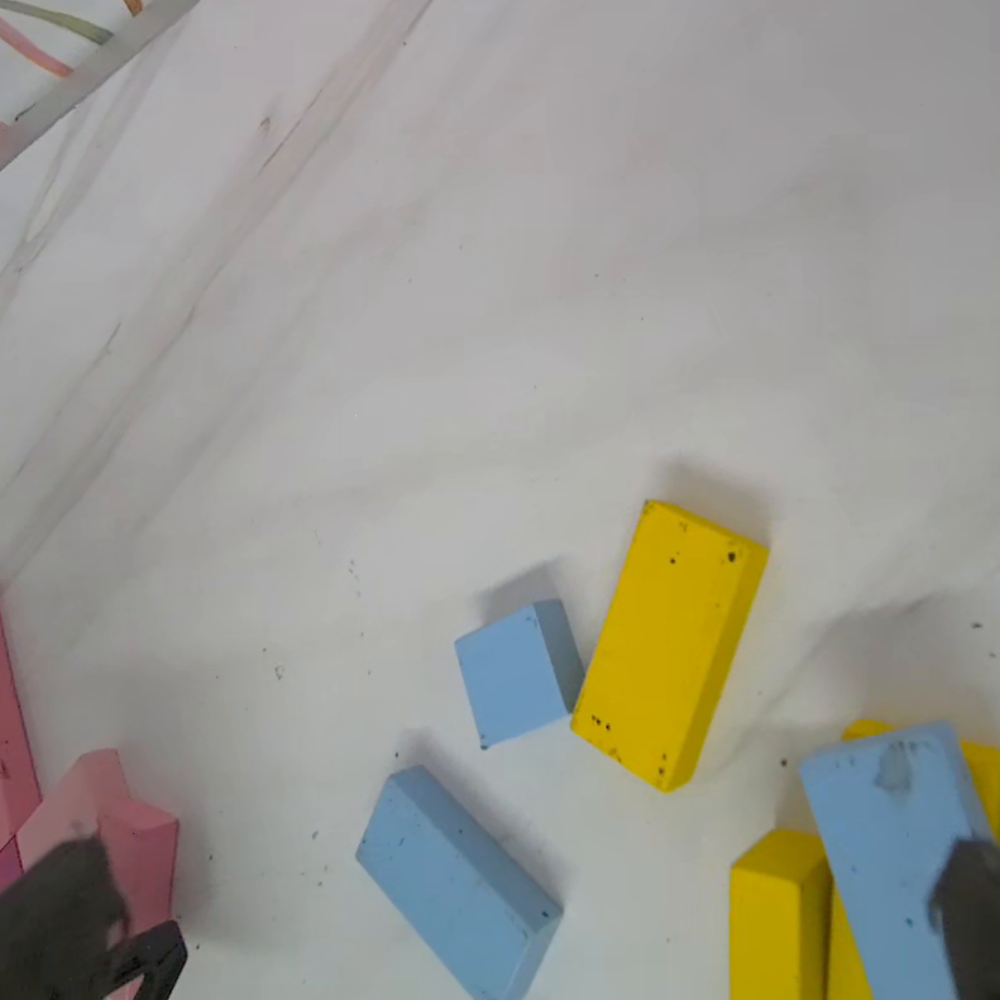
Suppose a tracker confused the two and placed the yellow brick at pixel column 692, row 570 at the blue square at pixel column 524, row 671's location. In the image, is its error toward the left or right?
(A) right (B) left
B
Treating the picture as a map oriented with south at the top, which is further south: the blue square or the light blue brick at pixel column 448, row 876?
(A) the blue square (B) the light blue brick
A
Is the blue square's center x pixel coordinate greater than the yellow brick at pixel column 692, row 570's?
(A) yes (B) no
B
